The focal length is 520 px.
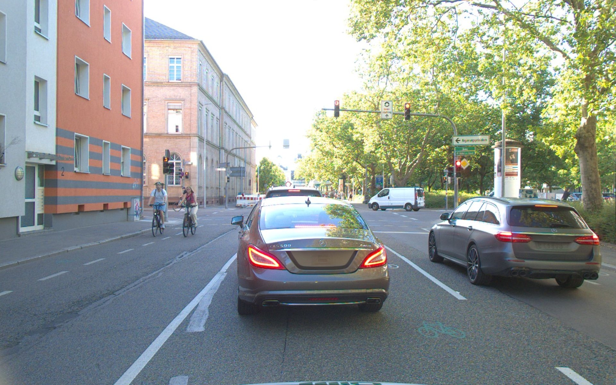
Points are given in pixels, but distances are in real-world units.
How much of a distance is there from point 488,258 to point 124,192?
19.8 meters

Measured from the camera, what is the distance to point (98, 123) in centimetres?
2124

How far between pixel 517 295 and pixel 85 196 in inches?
672

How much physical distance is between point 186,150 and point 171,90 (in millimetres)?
5002

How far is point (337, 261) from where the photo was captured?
5776 millimetres

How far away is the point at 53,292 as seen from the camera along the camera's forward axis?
27.0 ft

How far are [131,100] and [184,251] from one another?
46.5 ft

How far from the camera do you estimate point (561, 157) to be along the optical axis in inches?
900

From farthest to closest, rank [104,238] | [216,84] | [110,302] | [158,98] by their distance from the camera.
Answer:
[216,84] → [158,98] → [104,238] → [110,302]

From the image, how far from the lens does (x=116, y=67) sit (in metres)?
23.4

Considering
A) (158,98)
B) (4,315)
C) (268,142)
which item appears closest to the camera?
(4,315)

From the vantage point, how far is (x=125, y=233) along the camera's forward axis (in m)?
18.4

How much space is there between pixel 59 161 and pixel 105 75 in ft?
18.7

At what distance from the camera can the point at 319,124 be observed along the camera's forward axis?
70.5 metres

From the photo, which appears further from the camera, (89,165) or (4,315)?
(89,165)

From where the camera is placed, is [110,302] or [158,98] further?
[158,98]

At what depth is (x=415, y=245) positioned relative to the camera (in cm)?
1562

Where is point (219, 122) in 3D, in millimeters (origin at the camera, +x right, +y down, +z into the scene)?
(-10109, -6886, 55809)

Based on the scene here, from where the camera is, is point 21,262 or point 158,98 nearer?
point 21,262

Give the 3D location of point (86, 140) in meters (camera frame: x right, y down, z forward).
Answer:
(-8.97, -1.84, 20.48)

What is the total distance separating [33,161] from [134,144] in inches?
387

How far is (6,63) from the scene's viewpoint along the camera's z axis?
14.7m

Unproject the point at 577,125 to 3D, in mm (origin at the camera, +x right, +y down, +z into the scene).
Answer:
(10025, -2306, 19607)
